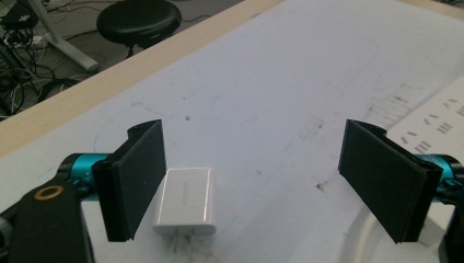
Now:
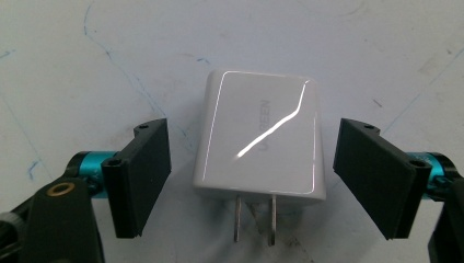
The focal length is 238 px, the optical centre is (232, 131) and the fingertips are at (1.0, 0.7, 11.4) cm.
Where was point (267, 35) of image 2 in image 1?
[198, 140]
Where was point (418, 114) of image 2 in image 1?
[281, 175]
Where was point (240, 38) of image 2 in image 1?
[183, 144]
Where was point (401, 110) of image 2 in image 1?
[271, 174]
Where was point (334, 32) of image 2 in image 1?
[236, 133]
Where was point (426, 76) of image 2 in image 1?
[286, 152]
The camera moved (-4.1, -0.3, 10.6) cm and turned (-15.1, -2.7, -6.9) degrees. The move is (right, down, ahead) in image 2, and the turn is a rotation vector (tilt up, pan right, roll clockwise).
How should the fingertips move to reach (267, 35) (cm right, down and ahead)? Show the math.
In image 1: (198, 140)
Lens distortion: small
Corrected for the turn = (198, 140) rotated by (15.1, 2.7, 6.9) degrees = (212, 73)
Parallax in x = 212 − 267 = -55 px
Pixels from centre = 212 − 232 = -20 px
Depth = (focal length × move right − pixels from centre × move ahead) / parallax = (238 × (-4.1) − (-20) × 10.6) / (-55) = (-975.8 − (-212)) / (-55) = -763.8 / (-55) = 13.9 cm
Right of the camera = (x − centre x) × depth / focal length = (267 − 232) × 13.9 / 238 = 2.0 cm
Down from the camera = (y − centre y) × depth / focal length = (35 − 131) × 13.9 / 238 = -5.6 cm
Offset = (right, down, depth) − fingertips = (2.0, -5.6, 13.9) − (1.0, 0.7, 11.4) = (1.0, -6.3, 2.5) cm
Between the fingers? no
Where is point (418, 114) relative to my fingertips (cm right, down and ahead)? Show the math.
In image 1: (281, 175)
Lens distortion: small
Corrected for the turn = (281, 175) rotated by (15.1, 2.7, 6.9) degrees = (290, 118)
Parallax in x = 290 − 418 = -128 px
Pixels from centre = 290 − 232 = 58 px
Depth = (focal length × move right − pixels from centre × move ahead) / parallax = (238 × (-4.1) − 58 × 10.6) / (-128) = (-975.8 − 614.8) / (-128) = -1590.6 / (-128) = 12.4 cm
Right of the camera = (x − centre x) × depth / focal length = (418 − 232) × 12.4 / 238 = 9.7 cm
Down from the camera = (y − centre y) × depth / focal length = (114 − 131) × 12.4 / 238 = -0.9 cm
Offset = (right, down, depth) − fingertips = (9.7, -0.9, 12.4) − (1.0, 0.7, 11.4) = (8.7, -1.6, 1.0) cm
Between the fingers? no
